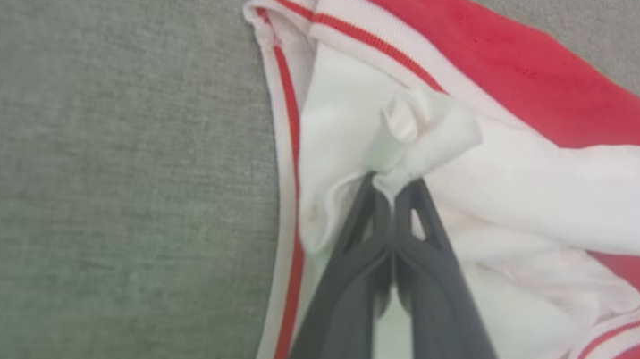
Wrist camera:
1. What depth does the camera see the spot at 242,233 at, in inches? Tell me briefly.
The distance between the lens and the spot at 242,233 is 5.2 inches.
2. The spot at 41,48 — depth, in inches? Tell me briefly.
The spot at 41,48 is at a depth of 5.0 inches.
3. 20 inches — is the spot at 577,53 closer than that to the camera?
yes
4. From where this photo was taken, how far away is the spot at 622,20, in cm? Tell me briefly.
The camera is separated from the spot at 622,20 by 21.0 centimetres.
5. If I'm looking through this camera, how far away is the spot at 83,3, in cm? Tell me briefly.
The distance from the camera to the spot at 83,3 is 13.2 centimetres.
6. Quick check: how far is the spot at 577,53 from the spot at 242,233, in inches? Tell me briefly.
Measured in 3D, the distance from the spot at 577,53 to the spot at 242,233 is 6.8 inches.
